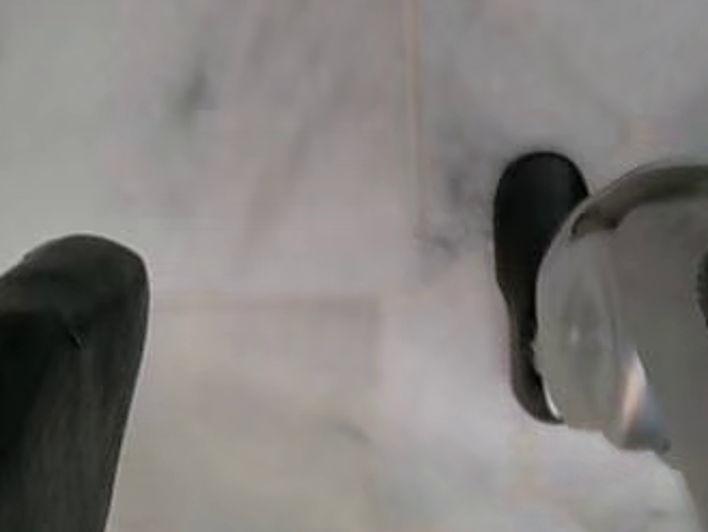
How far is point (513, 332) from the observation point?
642mm

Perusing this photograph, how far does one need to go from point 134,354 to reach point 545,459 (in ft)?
1.991

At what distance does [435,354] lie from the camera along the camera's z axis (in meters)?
0.654

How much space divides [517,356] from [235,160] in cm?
25.1

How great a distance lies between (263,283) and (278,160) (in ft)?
0.303

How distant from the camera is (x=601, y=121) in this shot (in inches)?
24.10

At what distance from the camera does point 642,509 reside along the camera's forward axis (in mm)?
668

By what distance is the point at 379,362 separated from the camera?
0.659 meters

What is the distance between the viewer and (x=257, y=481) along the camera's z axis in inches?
26.99

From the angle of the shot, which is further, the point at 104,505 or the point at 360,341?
the point at 360,341

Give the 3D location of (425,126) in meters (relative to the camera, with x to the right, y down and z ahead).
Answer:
(0.051, -0.100, 0.621)

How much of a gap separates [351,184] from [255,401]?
0.182 m

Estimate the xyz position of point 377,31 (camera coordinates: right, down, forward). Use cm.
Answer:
(1.7, -16.6, 61.0)

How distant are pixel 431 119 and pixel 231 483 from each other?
318mm

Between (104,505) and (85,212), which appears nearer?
(104,505)

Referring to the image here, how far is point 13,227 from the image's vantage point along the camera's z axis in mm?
659

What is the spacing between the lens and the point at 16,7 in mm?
624

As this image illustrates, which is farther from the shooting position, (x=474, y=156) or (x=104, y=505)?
(x=474, y=156)

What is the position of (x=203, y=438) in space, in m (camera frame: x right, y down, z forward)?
(-0.115, 0.132, 0.682)

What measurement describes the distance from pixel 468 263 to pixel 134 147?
0.850 ft

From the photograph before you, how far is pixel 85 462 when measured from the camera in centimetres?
7.7
